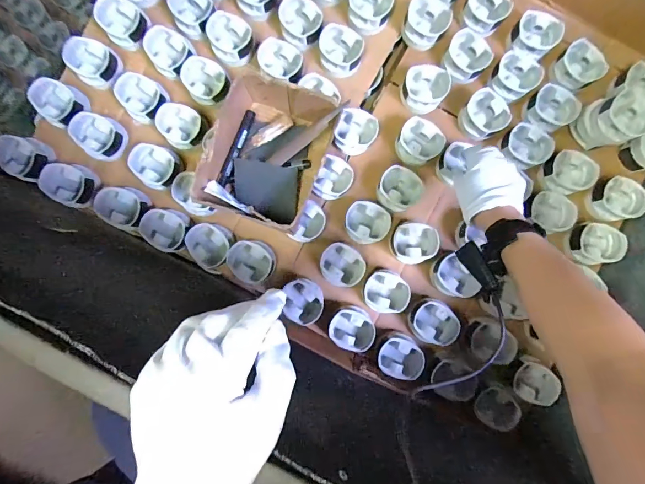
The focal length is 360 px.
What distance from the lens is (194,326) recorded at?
245mm

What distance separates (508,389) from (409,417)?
0.172 metres

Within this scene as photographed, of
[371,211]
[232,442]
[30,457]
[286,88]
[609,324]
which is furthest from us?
[30,457]

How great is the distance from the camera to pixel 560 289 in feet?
1.160

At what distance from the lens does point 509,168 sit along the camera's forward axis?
0.498 m

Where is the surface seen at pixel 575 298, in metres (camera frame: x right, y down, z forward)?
(0.238, 0.053, 0.341)

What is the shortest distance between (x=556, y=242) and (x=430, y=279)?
23.3 centimetres

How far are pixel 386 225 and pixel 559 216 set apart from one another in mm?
301

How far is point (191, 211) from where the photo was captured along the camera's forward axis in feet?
2.083

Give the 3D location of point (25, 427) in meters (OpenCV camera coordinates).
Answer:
(-0.862, 0.538, 1.053)

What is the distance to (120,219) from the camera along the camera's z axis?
62.4 cm

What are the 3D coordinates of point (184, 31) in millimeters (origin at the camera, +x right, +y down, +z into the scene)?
(-244, -374, 644)

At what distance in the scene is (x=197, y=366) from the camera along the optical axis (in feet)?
0.709

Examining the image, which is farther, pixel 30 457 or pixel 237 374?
pixel 30 457

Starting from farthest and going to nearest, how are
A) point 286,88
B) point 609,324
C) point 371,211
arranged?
1. point 371,211
2. point 286,88
3. point 609,324

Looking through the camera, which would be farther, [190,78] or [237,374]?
[190,78]

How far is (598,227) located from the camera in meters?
0.624

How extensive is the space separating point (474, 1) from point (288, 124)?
40.9cm

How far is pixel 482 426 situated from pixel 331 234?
40.5cm

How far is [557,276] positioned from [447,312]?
27.7cm

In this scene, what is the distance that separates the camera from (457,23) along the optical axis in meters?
0.653

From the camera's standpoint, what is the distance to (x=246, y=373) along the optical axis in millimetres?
226

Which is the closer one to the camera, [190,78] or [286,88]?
[286,88]
